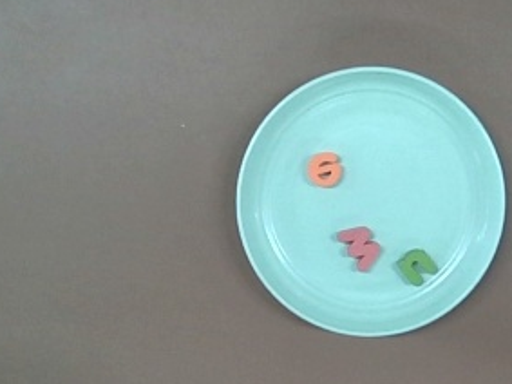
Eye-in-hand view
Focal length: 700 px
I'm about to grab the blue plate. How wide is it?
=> Maybe 19.7 centimeters.
